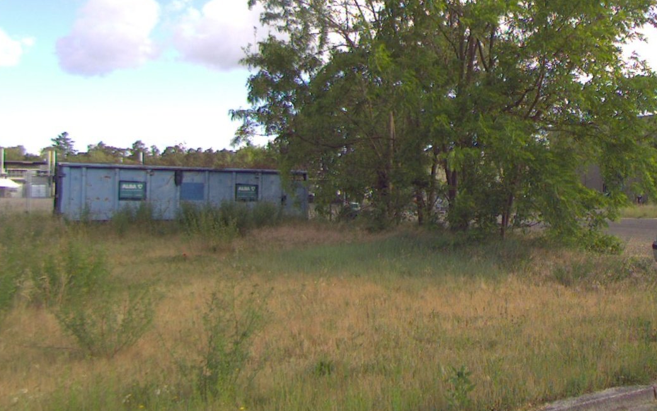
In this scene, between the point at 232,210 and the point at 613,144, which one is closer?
the point at 613,144

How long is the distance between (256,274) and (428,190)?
723 cm

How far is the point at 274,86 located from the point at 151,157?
5527 millimetres

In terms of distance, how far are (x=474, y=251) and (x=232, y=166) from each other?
969 centimetres

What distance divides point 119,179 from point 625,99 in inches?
510

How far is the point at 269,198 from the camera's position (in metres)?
18.9

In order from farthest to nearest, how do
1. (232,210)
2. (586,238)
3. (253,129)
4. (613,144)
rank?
(232,210), (253,129), (586,238), (613,144)

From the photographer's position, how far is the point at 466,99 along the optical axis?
35.6 feet

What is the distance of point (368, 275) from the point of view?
371 inches

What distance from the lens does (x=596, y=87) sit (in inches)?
379

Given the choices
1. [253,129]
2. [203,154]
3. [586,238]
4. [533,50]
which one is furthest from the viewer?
[203,154]

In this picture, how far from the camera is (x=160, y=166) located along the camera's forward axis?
58.4 feet

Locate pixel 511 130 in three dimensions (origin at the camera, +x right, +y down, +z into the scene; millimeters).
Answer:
(2694, -1068, 8862)

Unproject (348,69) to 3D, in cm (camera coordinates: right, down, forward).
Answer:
(37, -247, 1178)

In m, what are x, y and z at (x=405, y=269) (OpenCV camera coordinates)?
(1.23, 0.97, 9.80)

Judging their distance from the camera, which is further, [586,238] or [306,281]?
[586,238]

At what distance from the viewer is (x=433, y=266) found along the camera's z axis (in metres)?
9.72

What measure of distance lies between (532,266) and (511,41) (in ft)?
12.2

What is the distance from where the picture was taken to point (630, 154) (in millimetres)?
9874

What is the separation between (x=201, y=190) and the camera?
18.2 meters

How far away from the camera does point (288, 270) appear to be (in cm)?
973

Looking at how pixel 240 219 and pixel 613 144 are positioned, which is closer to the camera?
pixel 613 144

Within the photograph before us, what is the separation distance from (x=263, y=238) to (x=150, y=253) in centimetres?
242
